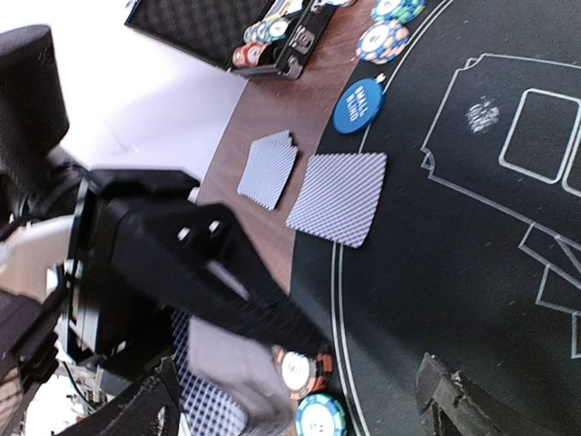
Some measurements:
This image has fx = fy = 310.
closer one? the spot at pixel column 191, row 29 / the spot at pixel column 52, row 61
spot at pixel column 52, row 61
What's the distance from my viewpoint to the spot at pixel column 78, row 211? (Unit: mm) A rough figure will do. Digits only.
95
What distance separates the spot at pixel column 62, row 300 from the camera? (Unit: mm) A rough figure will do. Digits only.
93
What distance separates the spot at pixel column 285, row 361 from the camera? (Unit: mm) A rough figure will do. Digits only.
191
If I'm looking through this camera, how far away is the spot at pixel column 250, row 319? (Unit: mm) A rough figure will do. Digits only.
97
